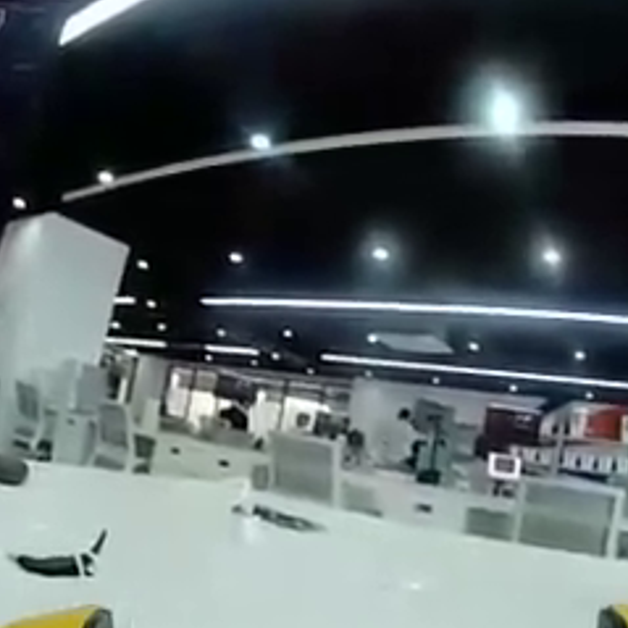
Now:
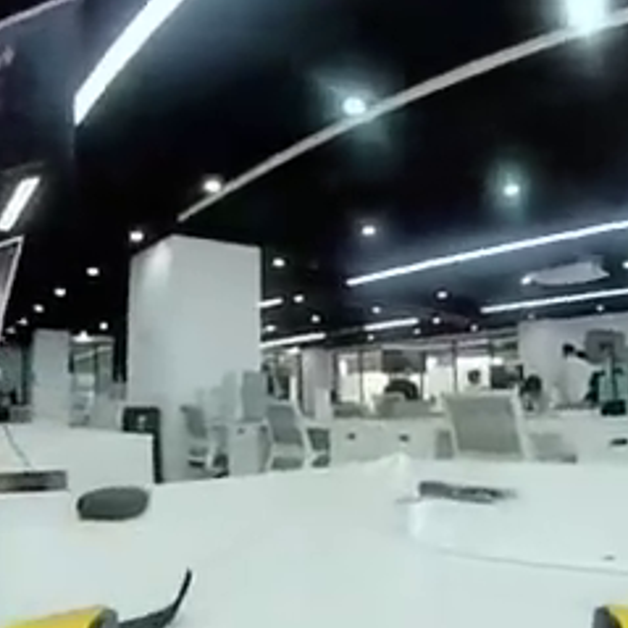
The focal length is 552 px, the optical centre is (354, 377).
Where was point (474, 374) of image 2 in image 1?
[302, 417]
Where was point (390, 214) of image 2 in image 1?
[262, 247]
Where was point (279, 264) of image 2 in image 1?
[143, 266]
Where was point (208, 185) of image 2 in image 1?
[102, 174]
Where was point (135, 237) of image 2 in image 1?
[17, 204]
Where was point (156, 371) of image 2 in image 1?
[1, 341]
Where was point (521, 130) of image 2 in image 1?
[412, 202]
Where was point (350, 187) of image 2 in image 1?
[234, 213]
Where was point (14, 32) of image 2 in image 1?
[7, 7]
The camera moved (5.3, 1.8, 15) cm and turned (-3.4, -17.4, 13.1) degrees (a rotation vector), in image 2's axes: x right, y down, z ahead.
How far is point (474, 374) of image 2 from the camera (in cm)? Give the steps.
Same point in image 1: (302, 417)
Lens distortion: small
Corrected for the turn = (302, 417) rotated by (3.4, 17.4, -13.1) degrees = (477, 376)
Disparity in x = 477 − 474 = 3 px, too small to triangulate
Estimated depth ≈ 540.3 cm
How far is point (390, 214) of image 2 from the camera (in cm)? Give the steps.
Same point in image 1: (262, 247)
Lens distortion: small
Corrected for the turn = (262, 247) rotated by (3.4, 17.4, -13.1) degrees = (398, 219)
Disparity in x = 398 − 390 = 8 px, too small to triangulate
Estimated depth ≈ 491.0 cm
